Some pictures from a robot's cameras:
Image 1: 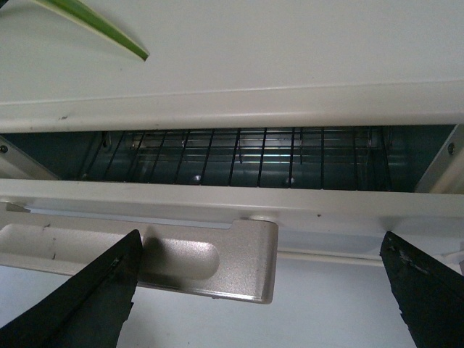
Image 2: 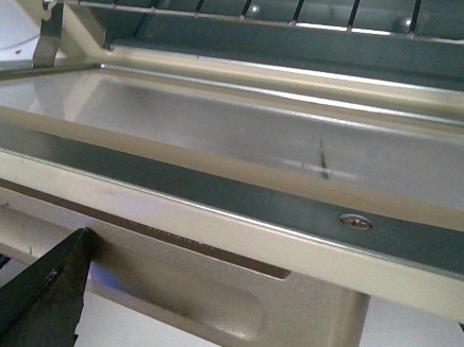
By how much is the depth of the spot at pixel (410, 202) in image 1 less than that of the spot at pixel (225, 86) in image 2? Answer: 133 millimetres
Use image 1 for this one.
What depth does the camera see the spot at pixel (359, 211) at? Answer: 91 millimetres
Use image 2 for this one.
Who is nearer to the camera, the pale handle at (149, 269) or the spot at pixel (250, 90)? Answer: the pale handle at (149, 269)
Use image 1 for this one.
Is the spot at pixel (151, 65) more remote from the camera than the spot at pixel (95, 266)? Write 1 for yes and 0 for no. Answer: 1
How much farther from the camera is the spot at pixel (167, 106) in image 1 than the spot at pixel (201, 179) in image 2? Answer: 20 millimetres
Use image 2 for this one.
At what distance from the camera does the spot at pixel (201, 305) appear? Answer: 95 millimetres
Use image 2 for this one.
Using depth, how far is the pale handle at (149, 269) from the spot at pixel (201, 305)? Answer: 14 millimetres
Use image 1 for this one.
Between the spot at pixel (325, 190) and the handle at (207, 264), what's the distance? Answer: 46 millimetres
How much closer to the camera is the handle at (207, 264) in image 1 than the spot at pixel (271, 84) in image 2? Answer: 121 millimetres
